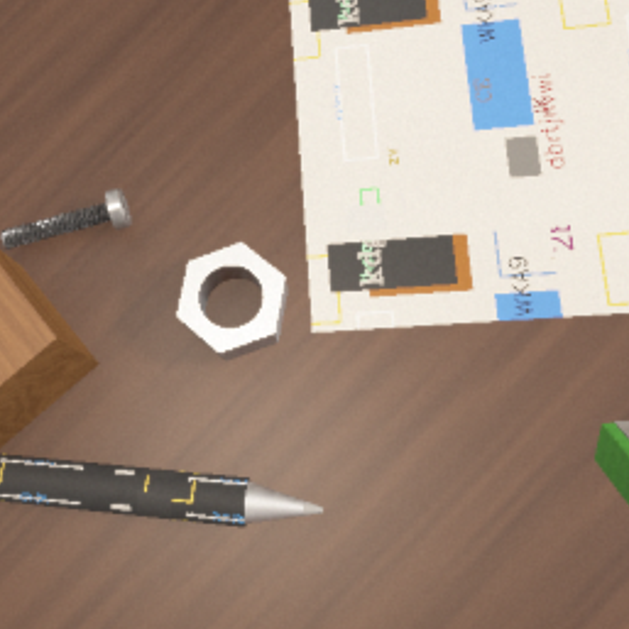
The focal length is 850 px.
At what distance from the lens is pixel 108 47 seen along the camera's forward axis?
251mm

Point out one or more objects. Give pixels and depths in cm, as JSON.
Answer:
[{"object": "marker", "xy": [96, 488], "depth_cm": 21.0}, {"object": "nut", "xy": [221, 272], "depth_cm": 22.6}, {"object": "bolt", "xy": [72, 221], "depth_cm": 23.0}]

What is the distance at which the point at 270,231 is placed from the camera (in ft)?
0.777

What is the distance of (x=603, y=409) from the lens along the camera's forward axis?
0.737 ft

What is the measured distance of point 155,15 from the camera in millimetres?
253

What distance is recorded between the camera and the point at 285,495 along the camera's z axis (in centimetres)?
21.4

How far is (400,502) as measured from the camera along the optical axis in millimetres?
220

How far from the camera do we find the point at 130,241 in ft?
0.778
